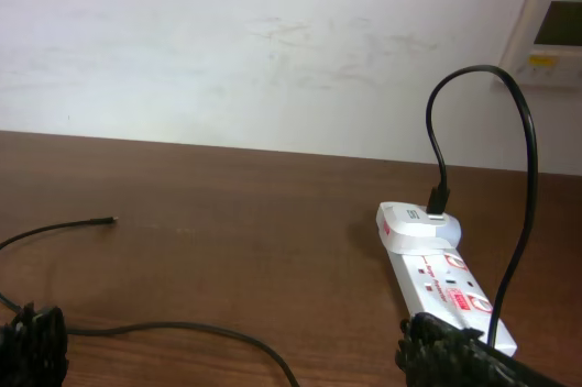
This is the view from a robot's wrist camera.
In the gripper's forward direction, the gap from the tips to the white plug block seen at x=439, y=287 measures 0.181 m.
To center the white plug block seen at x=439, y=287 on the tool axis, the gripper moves 0.175 m to the right and 0.131 m down.
